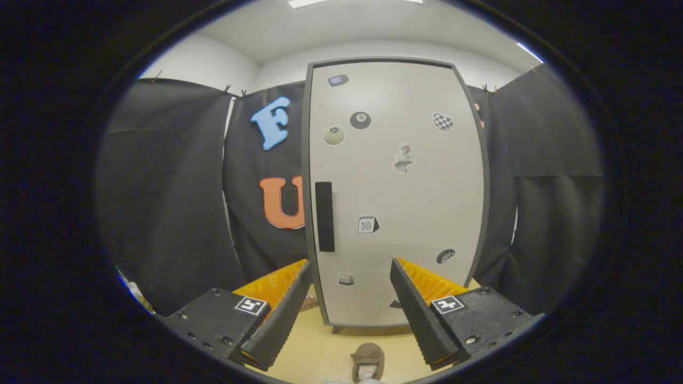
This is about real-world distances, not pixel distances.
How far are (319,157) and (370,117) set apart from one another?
132 mm

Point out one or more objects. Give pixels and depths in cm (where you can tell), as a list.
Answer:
- tan floor (319, 346)
- shoe cabinet (395, 192): 30.6 cm
- brownish shoe (368, 362)
- dark vertical handle (324, 215): 32.6 cm

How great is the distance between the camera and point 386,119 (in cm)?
29.3

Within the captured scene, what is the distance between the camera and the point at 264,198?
0.92 meters

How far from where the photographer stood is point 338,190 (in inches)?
12.57

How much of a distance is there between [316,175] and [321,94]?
7.93 inches

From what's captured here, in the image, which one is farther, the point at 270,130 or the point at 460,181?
the point at 270,130

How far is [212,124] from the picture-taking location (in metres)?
0.78

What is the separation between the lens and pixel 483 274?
2.893 feet

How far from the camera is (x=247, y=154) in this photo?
0.93 metres

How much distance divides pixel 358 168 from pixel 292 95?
0.95 meters

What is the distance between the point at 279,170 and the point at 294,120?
13.76 inches

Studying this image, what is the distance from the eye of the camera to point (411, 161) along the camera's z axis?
29.6cm

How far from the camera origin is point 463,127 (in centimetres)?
27.2

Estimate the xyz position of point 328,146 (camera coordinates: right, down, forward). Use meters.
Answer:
(-0.033, -0.112, 0.313)

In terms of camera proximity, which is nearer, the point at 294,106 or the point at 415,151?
the point at 415,151

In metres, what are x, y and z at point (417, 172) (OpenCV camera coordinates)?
(0.127, -0.055, 0.297)
